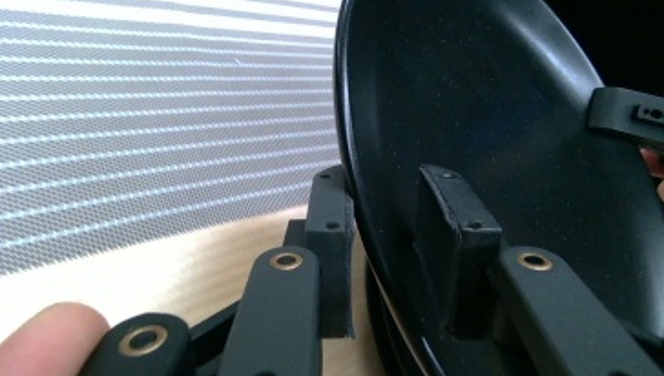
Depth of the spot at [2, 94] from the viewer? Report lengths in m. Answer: 0.197 m.
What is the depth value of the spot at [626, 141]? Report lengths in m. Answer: 0.207 m.
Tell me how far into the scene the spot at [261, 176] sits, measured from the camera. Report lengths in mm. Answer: 245 mm.
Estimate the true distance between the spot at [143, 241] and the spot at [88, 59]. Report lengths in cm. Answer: 11.5 cm.
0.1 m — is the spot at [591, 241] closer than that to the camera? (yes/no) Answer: No.
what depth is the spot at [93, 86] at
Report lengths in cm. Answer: 22.1 cm.
